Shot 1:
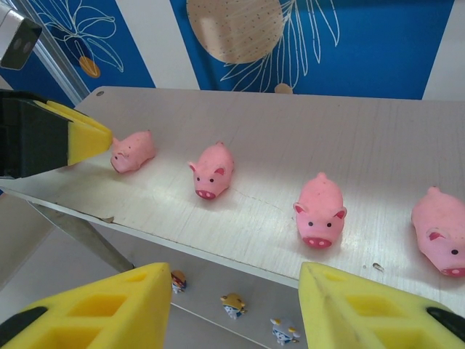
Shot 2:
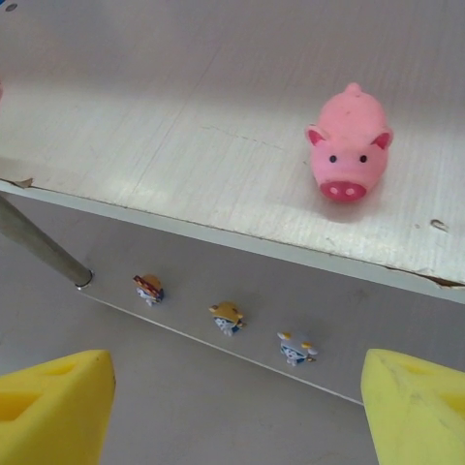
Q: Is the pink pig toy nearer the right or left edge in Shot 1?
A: Right.
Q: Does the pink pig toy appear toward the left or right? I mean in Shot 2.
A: Right.
